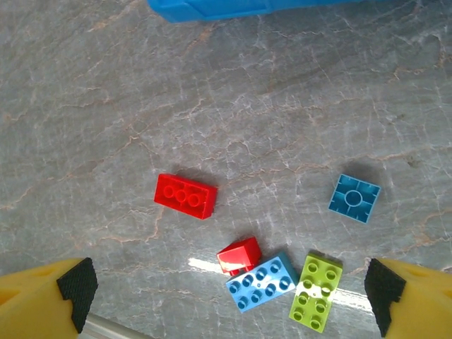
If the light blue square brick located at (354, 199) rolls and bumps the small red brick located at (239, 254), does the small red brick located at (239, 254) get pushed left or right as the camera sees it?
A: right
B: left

B

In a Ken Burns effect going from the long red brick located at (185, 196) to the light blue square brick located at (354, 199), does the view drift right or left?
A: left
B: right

B

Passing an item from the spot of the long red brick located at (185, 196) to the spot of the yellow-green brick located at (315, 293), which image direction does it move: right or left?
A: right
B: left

A

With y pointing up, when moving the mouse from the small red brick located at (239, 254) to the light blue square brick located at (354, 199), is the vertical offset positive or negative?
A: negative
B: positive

B

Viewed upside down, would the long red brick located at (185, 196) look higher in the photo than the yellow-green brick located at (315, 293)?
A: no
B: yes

A

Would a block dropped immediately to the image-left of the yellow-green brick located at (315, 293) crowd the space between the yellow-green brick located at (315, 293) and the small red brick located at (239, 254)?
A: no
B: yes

B

